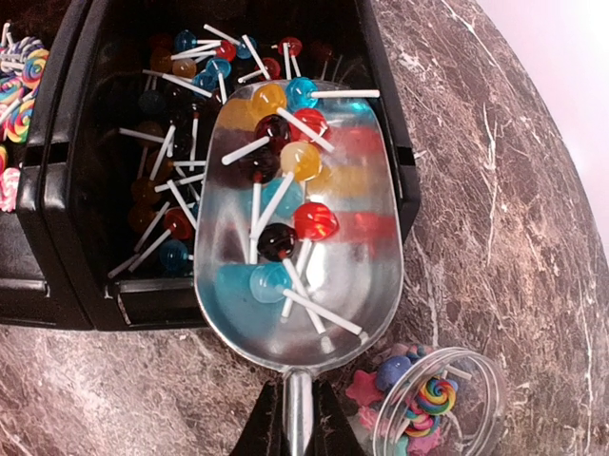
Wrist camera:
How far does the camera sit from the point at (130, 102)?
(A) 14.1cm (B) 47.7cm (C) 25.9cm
(A)
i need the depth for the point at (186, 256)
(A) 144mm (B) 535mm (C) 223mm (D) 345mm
(A)
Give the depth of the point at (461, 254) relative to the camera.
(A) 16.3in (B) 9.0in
(B)
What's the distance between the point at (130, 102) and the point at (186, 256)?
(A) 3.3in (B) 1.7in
(A)
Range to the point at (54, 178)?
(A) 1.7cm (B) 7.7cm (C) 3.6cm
(B)
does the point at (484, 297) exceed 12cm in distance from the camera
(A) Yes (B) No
(A)
